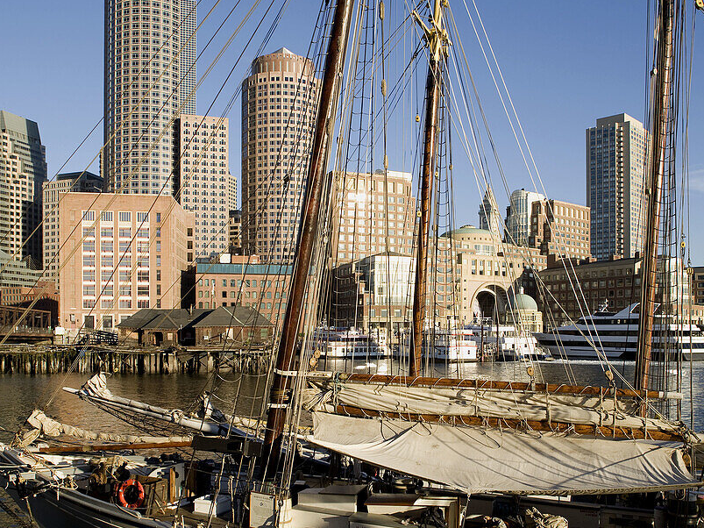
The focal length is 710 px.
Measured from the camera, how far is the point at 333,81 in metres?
16.2

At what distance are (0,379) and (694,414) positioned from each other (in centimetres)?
6400

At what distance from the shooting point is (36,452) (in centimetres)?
2211

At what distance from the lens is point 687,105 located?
910 inches

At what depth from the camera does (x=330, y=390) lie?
1607 cm

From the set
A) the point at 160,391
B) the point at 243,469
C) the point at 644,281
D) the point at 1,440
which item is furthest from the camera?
the point at 160,391

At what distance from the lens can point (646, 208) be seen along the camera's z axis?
937 inches

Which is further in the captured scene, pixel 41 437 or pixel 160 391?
pixel 160 391

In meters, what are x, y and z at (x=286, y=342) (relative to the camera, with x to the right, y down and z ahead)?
(-1.50, 1.79, 16.18)

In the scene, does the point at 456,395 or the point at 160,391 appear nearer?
the point at 456,395

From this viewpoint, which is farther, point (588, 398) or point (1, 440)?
point (1, 440)

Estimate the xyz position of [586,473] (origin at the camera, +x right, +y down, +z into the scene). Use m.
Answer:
(4.45, 3.96, 13.45)

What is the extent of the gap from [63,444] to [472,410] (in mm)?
15725

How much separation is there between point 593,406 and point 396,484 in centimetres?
492

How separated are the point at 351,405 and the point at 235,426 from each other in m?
4.79

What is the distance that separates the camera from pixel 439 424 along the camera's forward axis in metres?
15.0

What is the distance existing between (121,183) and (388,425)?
863 centimetres

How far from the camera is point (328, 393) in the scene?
16.0 meters

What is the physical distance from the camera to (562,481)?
13.3 meters

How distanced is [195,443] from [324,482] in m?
3.18

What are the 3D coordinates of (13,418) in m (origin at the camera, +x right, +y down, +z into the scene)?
(-20.39, 9.32, 42.72)

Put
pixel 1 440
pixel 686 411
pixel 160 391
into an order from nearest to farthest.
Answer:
1. pixel 1 440
2. pixel 686 411
3. pixel 160 391

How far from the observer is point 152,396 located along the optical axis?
5518 centimetres
